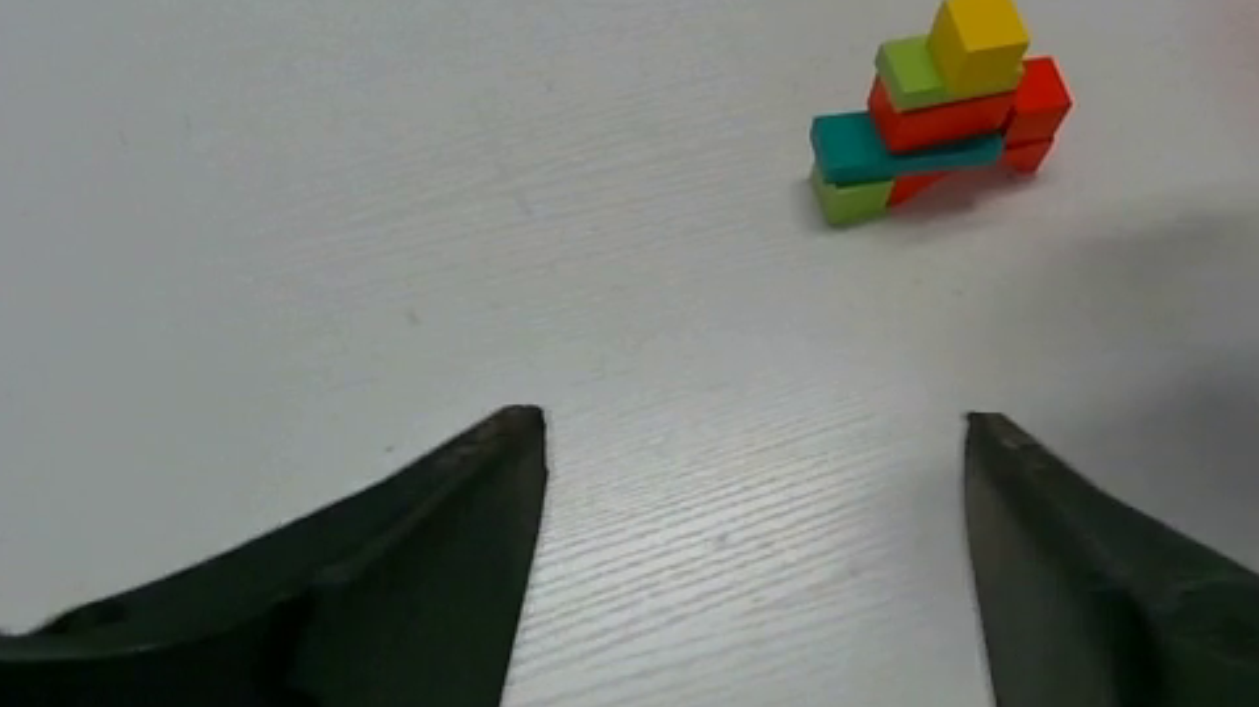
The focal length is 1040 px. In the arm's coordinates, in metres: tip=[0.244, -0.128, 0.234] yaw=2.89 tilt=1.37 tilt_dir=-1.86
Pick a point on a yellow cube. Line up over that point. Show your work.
Yellow cube: at (979, 38)
Where the gripper would land: (675, 674)
Error right in the image ~ 0.090 m
Error up in the image ~ 0.198 m
Image right, in the arm's axes = (cos(yaw), sin(yaw)) = (cos(2.89), sin(2.89)) = (-0.969, 0.249)
Image up, in the arm's axes = (-sin(yaw), cos(yaw)) = (-0.249, -0.969)
Move = error right * image right + error up * image up = 0.090 * (-0.969, 0.249) + 0.198 * (-0.249, -0.969) = (-0.137, -0.169) m
Target = tip + move = (0.244, -0.128) + (-0.137, -0.169) = (0.107, -0.297) m
Length of the move = sqrt((-0.137)**2 + (-0.169)**2) = 0.218 m
Lined up to begin with (within 0.02 m)? 0.218 >= 0.02, so no
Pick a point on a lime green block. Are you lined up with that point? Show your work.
Lime green block: at (908, 72)
Where the gripper would land: (675, 674)
Error right in the image ~ 0.071 m
Error up in the image ~ 0.200 m
Image right, in the arm's axes = (cos(yaw), sin(yaw)) = (cos(2.89), sin(2.89)) = (-0.969, 0.249)
Image up, in the arm's axes = (-sin(yaw), cos(yaw)) = (-0.249, -0.969)
Move = error right * image right + error up * image up = 0.071 * (-0.969, 0.249) + 0.200 * (-0.249, -0.969) = (-0.119, -0.176) m
Target = tip + move = (0.244, -0.128) + (-0.119, -0.176) = (0.125, -0.304) m
Length of the move = sqrt((-0.119)**2 + (-0.176)**2) = 0.212 m
Lined up (within 0.02 m)? 0.212 >= 0.02, so no
